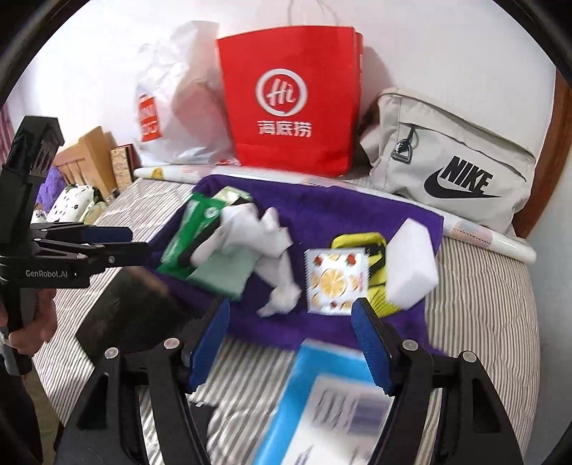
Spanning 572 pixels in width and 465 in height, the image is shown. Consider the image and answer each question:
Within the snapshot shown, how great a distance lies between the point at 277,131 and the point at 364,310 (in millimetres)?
341

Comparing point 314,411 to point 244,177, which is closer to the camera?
point 314,411

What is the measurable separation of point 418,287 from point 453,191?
20.0 cm

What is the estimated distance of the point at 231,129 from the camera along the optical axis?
40.6 centimetres

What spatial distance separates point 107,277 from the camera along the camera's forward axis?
0.849ft

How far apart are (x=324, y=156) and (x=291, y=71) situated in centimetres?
15.8

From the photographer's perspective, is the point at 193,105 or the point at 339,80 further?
the point at 193,105

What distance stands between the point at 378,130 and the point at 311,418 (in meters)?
0.388

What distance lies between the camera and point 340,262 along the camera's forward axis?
8.34 inches

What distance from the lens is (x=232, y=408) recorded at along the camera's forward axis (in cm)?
16.0

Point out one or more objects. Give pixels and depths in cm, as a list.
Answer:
- white glove (257,233): 24.5 cm
- red Haidilao bag (289,104): 30.2 cm
- white sponge block (411,265): 17.1 cm
- Nike bag (450,165): 24.8 cm
- orange-print sachet (336,281): 21.0 cm
- purple towel (321,211): 30.5 cm

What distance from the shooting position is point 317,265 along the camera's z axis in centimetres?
22.0

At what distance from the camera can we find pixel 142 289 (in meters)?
0.177

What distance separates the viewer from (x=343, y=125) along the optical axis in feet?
1.001

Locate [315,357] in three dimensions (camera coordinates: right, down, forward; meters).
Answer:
(0.018, 0.081, 0.142)

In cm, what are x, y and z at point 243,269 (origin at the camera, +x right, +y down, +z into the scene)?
(-5.4, 3.0, 24.7)

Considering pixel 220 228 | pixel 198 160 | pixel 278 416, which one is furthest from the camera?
pixel 198 160

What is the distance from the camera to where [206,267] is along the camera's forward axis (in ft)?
0.788
